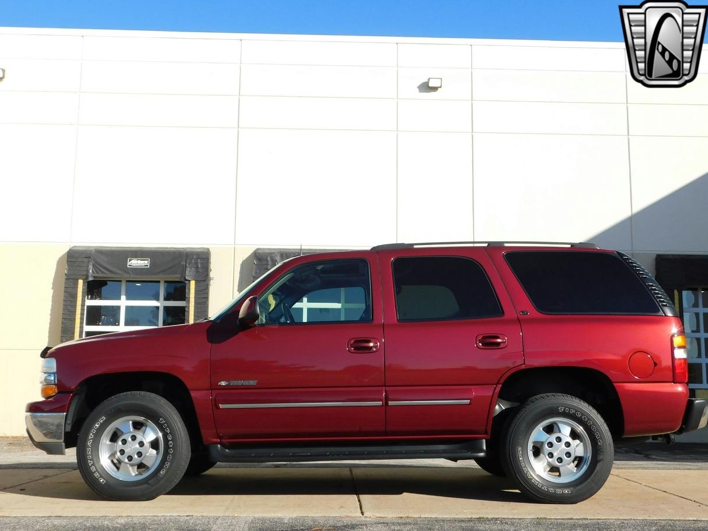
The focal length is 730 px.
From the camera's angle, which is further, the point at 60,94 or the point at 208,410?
the point at 60,94

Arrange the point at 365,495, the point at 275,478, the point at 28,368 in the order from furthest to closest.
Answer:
the point at 28,368 → the point at 275,478 → the point at 365,495

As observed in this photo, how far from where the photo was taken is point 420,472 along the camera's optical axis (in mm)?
7319

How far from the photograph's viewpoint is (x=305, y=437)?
17.8 feet

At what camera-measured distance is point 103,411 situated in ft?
17.7

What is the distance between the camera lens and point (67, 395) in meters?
5.55

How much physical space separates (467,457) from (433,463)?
10.5ft

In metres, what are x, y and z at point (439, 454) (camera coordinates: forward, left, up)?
(5.35, -0.62, -1.38)

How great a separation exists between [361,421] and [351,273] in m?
1.16

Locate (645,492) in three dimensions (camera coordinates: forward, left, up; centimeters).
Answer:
(599, -239, -186)

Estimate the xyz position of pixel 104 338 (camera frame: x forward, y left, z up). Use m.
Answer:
(5.65, 1.93, -0.56)

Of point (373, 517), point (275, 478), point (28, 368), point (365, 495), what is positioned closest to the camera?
point (373, 517)

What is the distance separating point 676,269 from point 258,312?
9.85 m

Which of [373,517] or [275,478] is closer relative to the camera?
[373,517]

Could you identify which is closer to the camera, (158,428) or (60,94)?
(158,428)

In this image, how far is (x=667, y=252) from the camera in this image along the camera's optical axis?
13359 millimetres

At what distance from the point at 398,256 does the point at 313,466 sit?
3090 millimetres

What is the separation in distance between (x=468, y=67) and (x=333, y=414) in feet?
32.9

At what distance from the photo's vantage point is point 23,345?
41.7 ft

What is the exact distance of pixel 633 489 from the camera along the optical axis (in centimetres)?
610

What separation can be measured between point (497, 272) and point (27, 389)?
9.81m

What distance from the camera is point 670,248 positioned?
13.4m

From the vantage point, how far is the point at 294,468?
764 cm
